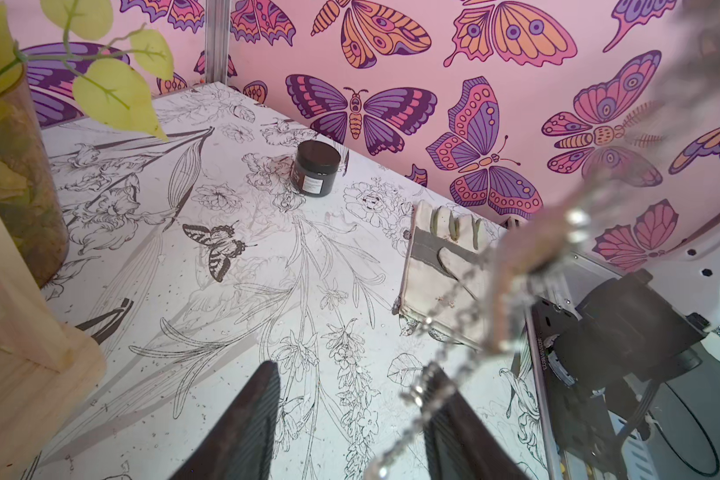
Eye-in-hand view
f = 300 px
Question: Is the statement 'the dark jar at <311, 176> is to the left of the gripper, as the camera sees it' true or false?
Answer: true

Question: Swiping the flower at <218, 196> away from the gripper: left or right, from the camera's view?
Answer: left

